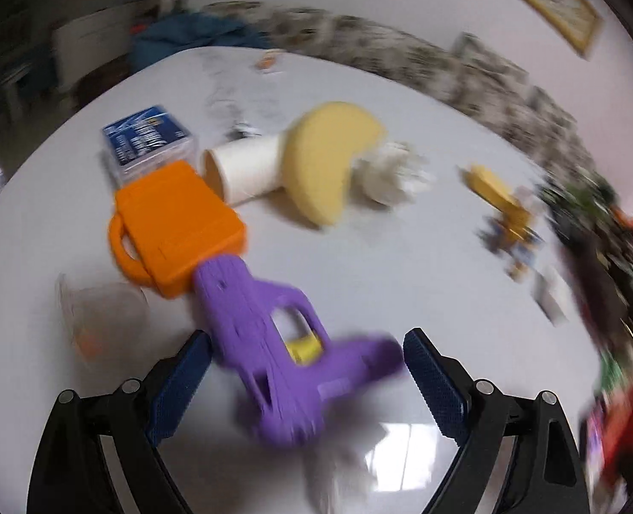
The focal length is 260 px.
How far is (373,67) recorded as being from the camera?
1071mm

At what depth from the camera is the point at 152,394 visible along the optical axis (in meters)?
0.06

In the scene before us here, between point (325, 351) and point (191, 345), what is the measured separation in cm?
5.4

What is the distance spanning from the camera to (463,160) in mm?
281

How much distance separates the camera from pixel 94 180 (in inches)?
5.20

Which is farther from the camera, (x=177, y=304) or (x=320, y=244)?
(x=320, y=244)

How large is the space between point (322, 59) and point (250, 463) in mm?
1482

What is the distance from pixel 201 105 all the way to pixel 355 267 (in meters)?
0.22

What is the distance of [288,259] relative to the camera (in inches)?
5.33

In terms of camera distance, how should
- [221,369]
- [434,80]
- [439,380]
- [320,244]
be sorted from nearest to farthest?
[439,380] → [221,369] → [320,244] → [434,80]

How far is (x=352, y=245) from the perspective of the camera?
0.498 ft

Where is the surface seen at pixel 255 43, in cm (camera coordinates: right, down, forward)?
(-25.9, -96.2, 86.8)

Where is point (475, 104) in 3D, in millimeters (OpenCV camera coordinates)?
(886, -849, 1081)

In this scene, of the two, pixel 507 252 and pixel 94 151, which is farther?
pixel 507 252

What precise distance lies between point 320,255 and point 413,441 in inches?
4.32

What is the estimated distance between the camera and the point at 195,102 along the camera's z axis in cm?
21.3

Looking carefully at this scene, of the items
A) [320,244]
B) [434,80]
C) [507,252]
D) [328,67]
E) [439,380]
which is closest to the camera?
[439,380]

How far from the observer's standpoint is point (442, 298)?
14.7cm

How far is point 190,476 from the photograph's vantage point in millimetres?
71

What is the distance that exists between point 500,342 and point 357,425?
115 millimetres

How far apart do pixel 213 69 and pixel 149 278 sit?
33.7 centimetres

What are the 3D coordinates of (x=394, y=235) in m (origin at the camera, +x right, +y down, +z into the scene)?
(0.051, -0.014, 0.165)

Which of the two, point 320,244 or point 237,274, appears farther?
point 320,244
